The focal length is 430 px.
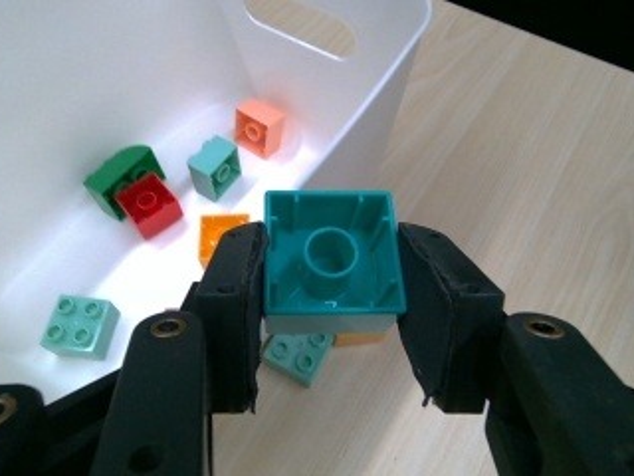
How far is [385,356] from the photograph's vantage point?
0.267 metres

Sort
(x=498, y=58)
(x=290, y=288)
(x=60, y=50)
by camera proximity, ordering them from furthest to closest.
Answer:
(x=498, y=58) > (x=60, y=50) > (x=290, y=288)

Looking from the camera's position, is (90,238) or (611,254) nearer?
(90,238)

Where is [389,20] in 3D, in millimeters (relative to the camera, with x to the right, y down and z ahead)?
(38, -115, 229)

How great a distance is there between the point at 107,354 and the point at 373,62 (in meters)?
0.234

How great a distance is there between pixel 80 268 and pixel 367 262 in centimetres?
24.5

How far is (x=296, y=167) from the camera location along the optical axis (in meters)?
0.330

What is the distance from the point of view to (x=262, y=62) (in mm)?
308

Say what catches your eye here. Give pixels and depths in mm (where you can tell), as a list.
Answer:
- teal brick (331, 262)
- white bin (371, 110): 176 mm

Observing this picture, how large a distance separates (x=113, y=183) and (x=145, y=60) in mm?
87

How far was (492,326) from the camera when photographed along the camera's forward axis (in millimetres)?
72

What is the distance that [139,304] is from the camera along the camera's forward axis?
0.882 feet

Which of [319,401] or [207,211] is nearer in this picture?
[319,401]

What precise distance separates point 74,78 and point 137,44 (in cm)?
4.8

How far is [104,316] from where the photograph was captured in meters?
0.243

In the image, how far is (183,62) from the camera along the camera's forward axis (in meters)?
0.308

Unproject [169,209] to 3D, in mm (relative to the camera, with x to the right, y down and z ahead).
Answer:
(-98, -19, 279)

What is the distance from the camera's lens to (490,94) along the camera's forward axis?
388 mm
